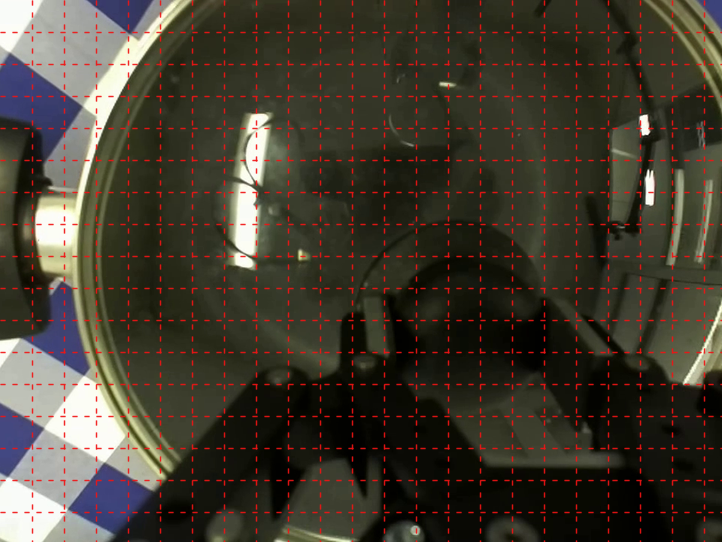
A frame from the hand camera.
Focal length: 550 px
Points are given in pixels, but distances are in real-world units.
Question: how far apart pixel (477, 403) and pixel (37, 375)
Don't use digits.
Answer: twenty-eight centimetres

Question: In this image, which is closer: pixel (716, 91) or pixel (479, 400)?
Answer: pixel (479, 400)

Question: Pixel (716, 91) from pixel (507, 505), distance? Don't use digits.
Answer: seventeen centimetres

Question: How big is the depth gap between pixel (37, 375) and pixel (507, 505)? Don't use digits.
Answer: twenty-four centimetres

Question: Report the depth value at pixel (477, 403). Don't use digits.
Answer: sixteen centimetres

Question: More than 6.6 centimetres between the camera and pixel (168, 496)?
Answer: yes

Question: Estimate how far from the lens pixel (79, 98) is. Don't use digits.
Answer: twenty-eight centimetres

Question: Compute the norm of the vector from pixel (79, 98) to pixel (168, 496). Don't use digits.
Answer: twenty-five centimetres

